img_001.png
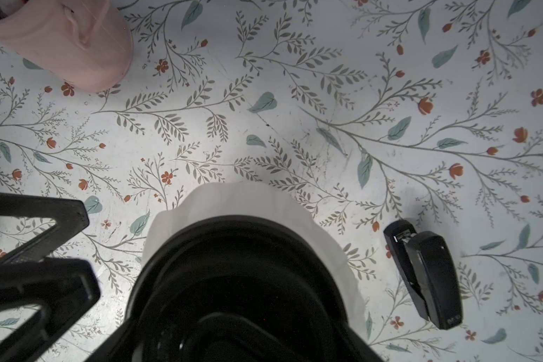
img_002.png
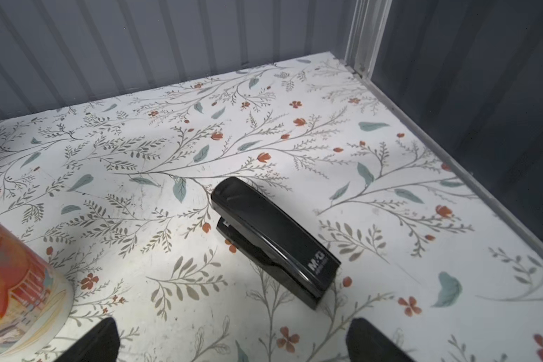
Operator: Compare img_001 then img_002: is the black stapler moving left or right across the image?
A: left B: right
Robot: A: left
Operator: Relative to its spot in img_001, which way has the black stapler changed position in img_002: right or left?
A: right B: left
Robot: B: left
